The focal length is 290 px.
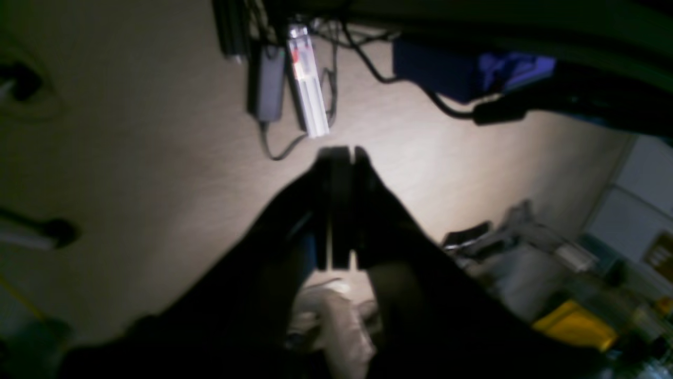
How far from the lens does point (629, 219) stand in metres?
1.791

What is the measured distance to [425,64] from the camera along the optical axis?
0.270 metres

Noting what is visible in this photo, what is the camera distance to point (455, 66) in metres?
0.237

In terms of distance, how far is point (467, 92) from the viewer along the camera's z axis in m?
0.234

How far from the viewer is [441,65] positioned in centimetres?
25.1

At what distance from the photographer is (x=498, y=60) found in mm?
220
